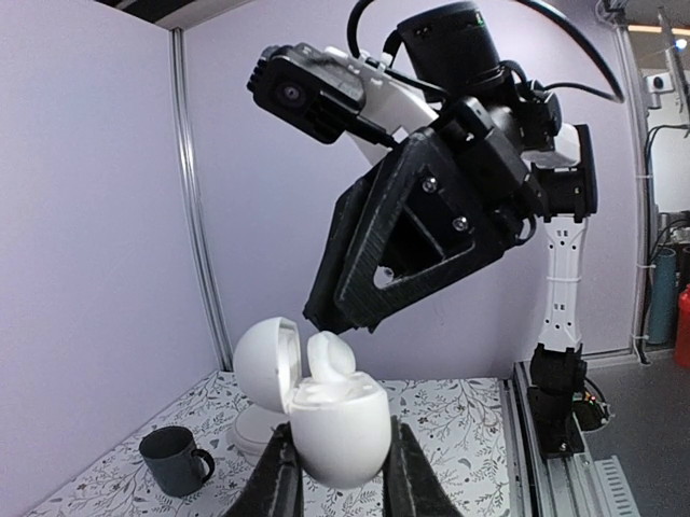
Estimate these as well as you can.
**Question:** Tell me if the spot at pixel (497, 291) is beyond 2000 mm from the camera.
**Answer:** nope

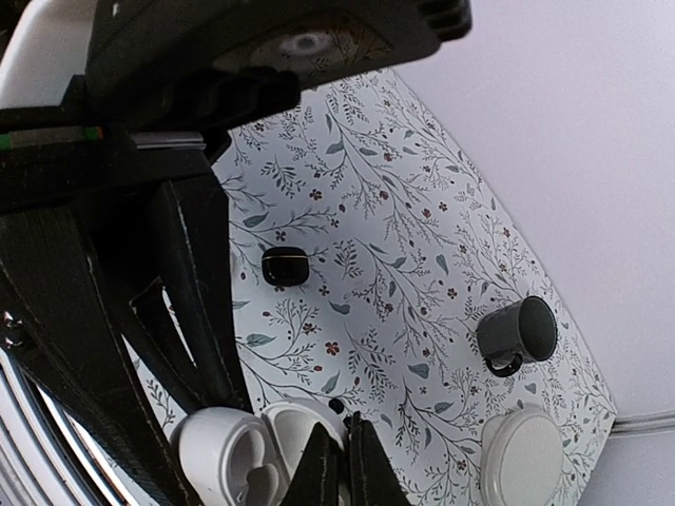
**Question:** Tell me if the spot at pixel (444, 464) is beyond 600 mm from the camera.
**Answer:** nope

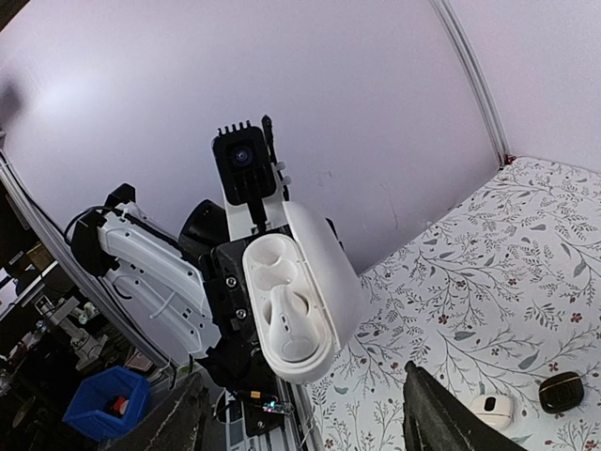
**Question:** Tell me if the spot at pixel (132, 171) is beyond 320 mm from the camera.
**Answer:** yep

